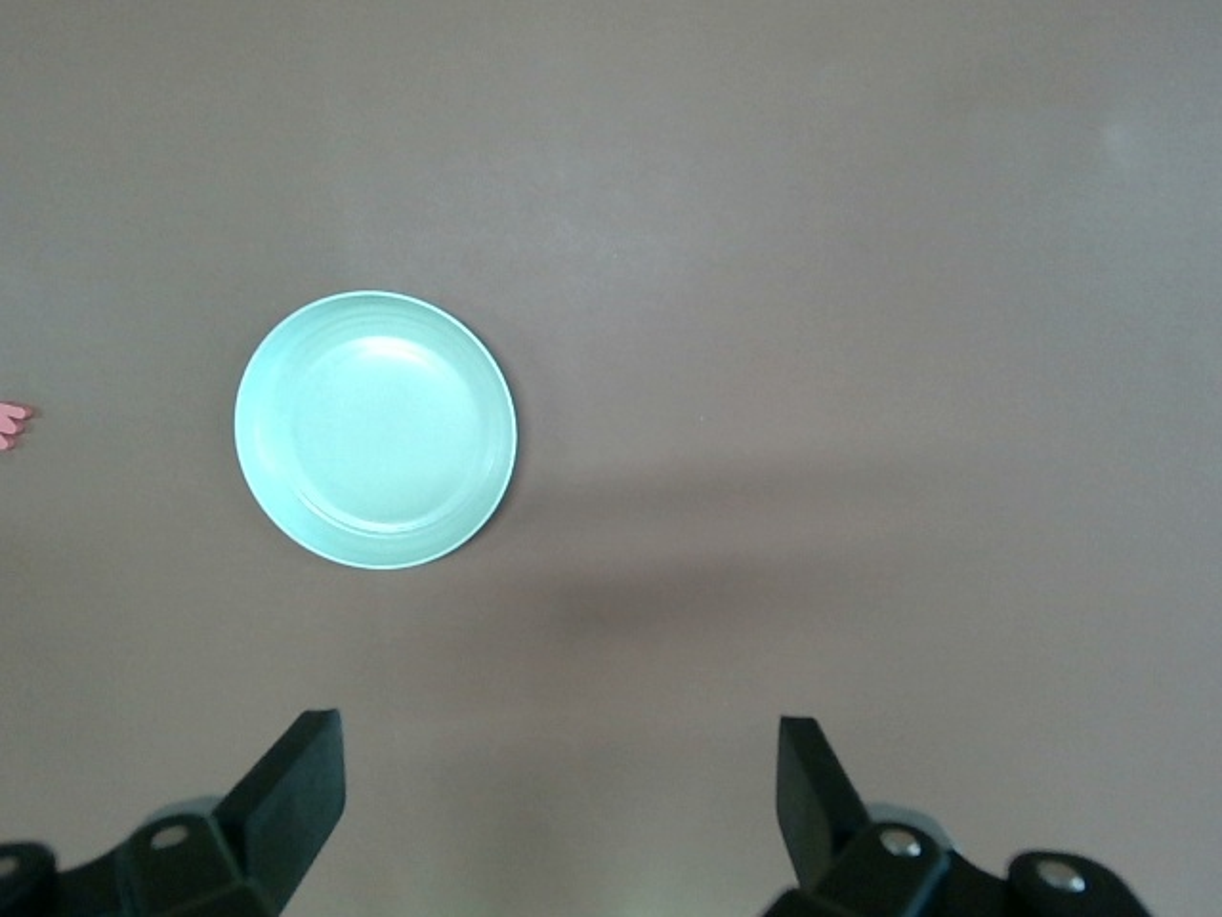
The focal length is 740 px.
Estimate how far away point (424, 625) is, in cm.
56.8
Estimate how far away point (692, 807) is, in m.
0.590
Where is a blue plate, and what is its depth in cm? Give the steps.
Pixel: (375, 428)
Edge pixels: (235, 430), (514, 430)
Span in pixels = 514 - 235 = 279 px
True span ~ 19.7 cm
Depth = focal length * true span / span in pixels = 740 * 19.7 / 279 = 52.3 cm
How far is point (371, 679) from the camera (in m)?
0.574
